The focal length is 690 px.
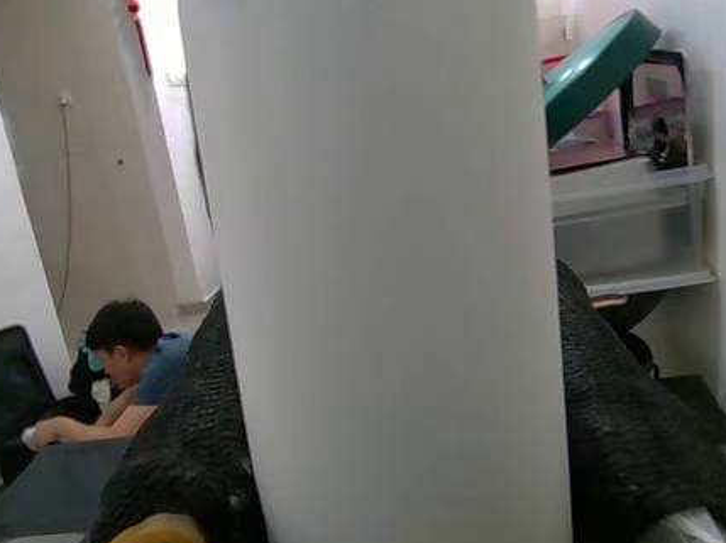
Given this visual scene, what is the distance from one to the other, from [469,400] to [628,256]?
33.74 inches

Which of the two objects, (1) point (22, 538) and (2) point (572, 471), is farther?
(1) point (22, 538)

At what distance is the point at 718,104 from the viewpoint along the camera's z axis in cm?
78.3

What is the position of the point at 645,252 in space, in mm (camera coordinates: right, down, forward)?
(343, -23, 850)

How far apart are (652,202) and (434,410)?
856 millimetres

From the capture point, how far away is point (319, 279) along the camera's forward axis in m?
0.055

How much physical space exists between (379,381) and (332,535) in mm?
14

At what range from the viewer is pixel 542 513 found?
0.057 metres

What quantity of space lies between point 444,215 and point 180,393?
0.095 ft

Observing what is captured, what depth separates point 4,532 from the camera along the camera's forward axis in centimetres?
69.6

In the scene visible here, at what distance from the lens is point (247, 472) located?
5.8 centimetres

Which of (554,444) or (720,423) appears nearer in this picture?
(554,444)

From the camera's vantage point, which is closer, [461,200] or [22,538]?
[461,200]

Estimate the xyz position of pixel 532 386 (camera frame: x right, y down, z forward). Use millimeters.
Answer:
(14, 9, 57)

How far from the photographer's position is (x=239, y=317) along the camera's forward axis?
0.197 ft

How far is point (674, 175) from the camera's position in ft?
2.722

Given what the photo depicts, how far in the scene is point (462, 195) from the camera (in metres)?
0.059

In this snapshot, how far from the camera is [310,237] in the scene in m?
0.056

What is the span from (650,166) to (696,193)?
2.43 inches

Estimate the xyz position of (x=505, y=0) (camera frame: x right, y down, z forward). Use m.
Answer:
(0.014, -0.027, 0.067)
